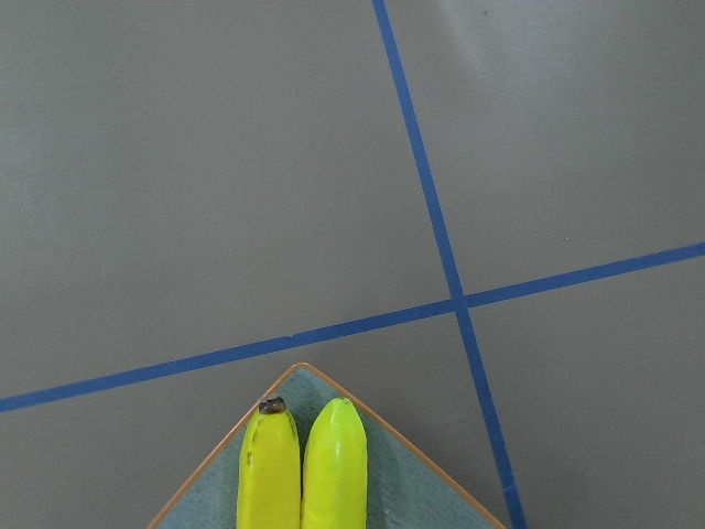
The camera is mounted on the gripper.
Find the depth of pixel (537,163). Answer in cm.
Depth: 42.6 centimetres.

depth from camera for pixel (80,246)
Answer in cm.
Approximately 42.2 centimetres.

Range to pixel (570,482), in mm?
373 millimetres from the camera.

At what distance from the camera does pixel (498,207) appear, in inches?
Around 16.5 inches.

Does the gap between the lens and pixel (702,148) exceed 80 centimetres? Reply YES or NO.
NO.

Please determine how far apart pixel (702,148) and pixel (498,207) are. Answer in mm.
Somewhere around 180 millimetres.

